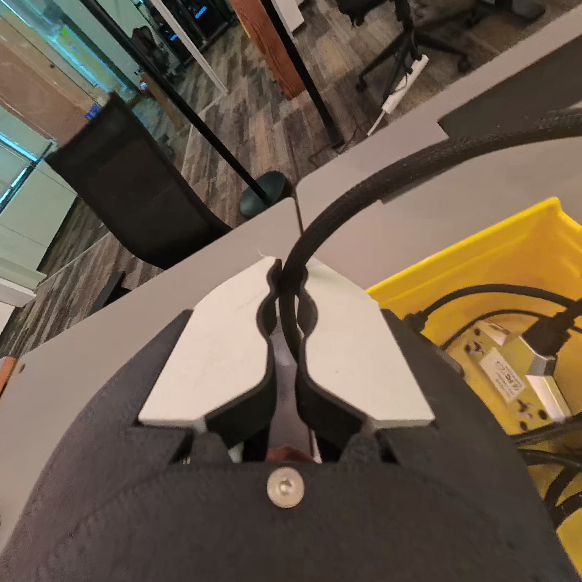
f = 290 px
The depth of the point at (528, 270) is 11.3 inches.
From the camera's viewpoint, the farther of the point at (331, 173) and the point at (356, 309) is the point at (331, 173).
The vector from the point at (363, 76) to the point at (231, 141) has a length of 52.4 inches.
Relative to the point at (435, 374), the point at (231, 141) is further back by 105.8 inches.
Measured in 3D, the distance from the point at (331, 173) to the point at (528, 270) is 15.3 inches.
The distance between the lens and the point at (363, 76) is 77.7 inches.
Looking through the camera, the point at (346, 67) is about 86.1 inches away.
